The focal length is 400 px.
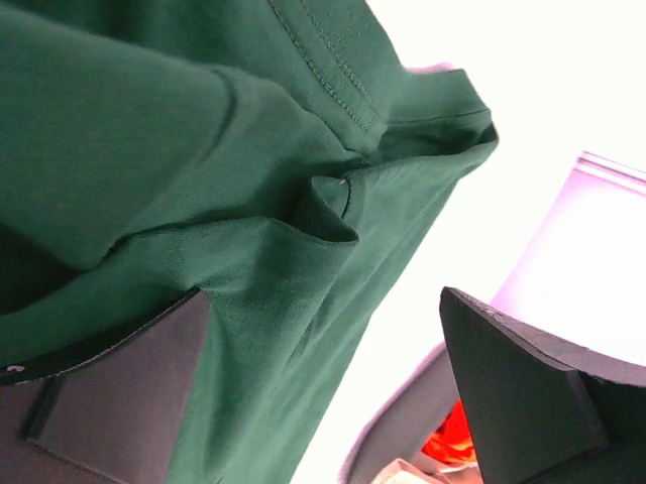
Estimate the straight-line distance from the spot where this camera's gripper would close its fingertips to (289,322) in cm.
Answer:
2.1

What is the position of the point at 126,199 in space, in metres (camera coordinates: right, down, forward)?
(-0.048, -0.012, 0.098)

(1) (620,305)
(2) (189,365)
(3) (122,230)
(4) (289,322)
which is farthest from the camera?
(1) (620,305)

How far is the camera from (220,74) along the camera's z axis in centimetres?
10.3

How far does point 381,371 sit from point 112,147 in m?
0.371

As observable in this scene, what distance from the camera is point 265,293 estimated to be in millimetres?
154

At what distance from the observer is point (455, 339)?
0.424ft

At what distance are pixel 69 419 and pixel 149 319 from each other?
3.9 cm

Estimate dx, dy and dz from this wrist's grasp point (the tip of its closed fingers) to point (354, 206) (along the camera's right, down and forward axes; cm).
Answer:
(1.6, -3.5, 2.5)

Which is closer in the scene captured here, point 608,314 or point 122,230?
point 122,230

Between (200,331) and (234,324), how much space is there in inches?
0.61

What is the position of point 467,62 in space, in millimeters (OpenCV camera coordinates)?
(82, -103, 220)

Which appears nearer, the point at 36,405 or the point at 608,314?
the point at 36,405

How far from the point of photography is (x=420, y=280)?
0.355 m

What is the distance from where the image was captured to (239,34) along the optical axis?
110 mm

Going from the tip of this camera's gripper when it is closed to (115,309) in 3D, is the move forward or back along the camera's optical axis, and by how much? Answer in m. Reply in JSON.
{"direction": "back", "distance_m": 0.039}

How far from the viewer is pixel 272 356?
0.165 m

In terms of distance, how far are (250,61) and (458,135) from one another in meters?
0.147

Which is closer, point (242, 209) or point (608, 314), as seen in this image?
point (242, 209)

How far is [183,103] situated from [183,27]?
0.070 ft

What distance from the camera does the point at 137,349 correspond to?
0.097 metres

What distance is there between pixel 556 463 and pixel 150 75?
11.6 cm

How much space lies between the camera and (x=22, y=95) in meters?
0.078

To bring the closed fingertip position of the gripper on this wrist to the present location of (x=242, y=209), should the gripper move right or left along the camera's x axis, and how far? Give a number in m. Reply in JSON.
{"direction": "left", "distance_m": 0.026}

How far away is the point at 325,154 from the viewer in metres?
0.152

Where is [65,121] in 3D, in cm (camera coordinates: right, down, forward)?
(-5.4, -2.6, 8.4)

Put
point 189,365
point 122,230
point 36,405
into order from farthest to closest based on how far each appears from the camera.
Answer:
point 189,365, point 122,230, point 36,405
